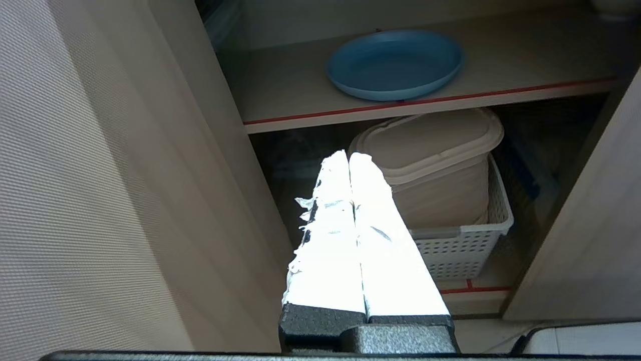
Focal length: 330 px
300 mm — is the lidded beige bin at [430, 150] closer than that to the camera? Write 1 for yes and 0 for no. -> 0
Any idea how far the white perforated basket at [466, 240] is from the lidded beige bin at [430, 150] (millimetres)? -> About 182 mm.
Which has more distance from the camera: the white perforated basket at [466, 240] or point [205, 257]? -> The white perforated basket at [466, 240].
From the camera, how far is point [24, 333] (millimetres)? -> About 164 mm.
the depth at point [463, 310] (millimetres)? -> About 657 mm.
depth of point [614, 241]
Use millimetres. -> About 444 mm.
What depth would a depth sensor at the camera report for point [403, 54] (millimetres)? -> About 527 mm.
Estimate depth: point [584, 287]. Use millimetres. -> About 533 mm.
